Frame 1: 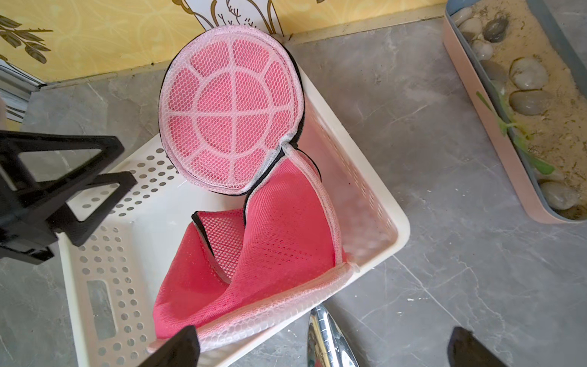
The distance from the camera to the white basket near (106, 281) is 33.9 centimeters.
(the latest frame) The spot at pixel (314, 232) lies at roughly 19.4 centimeters from the camera.
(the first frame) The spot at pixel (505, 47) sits 26.6 centimeters from the camera.
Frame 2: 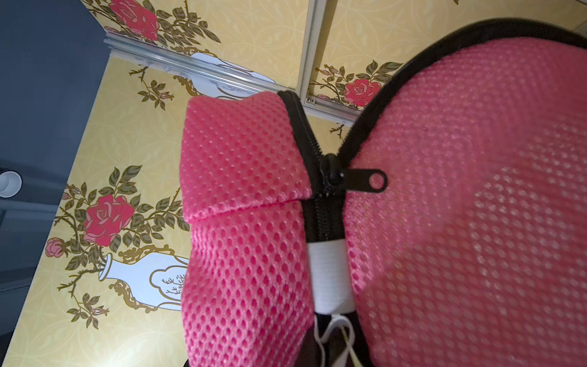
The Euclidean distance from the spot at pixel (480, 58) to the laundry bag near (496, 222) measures 6.7 centimeters.
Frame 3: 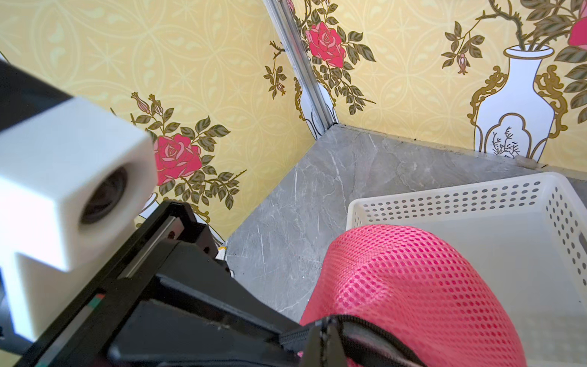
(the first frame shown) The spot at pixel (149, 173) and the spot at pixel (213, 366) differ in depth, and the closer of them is the spot at pixel (213, 366).
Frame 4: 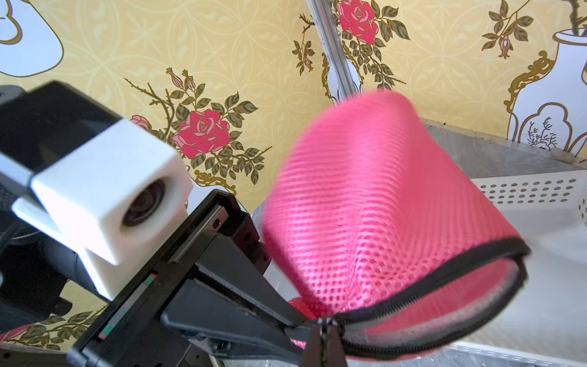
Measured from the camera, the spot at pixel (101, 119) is 9.4 centimeters away.
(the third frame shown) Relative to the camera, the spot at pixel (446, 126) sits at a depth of 57.1 centimeters.
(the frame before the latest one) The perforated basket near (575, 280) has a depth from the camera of 31.6 centimeters.
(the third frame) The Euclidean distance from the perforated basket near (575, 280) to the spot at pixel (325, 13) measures 67.5 centimeters.
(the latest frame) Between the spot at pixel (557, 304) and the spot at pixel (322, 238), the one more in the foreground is the spot at pixel (322, 238).
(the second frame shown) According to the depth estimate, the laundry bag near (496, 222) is 8.7 centimeters from the camera.
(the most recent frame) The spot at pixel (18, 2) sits 43.9 centimeters from the camera.
